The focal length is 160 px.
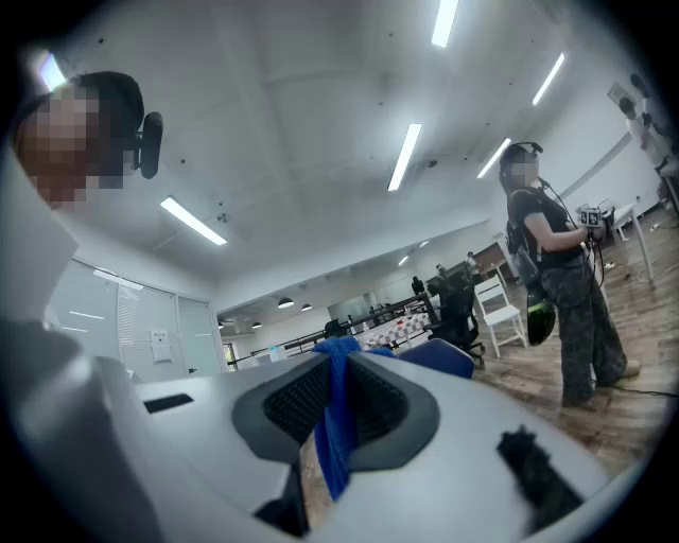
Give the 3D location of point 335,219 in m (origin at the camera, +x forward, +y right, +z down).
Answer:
(3.746, -0.135, -1.316)

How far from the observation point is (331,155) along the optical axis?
249.1 centimetres

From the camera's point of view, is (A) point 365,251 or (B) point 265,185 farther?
(A) point 365,251

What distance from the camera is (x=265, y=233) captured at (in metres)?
3.616

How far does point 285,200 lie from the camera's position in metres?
3.090

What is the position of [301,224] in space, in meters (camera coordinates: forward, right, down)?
(3.684, -0.952, -1.178)

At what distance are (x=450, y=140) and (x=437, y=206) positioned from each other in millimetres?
1877

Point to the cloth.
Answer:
[334,424]

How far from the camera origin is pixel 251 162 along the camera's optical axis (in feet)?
6.924

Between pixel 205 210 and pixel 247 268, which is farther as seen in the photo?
pixel 247 268

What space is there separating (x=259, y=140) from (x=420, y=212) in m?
3.966

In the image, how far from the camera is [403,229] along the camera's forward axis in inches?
146.34

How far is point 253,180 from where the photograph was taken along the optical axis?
2.402 meters

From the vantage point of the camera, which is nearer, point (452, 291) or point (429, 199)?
point (452, 291)

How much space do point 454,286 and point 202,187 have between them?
399.4 centimetres

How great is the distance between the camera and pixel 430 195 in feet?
13.379

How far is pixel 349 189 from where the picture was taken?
336.7 cm

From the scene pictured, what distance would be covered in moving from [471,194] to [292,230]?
5.699m
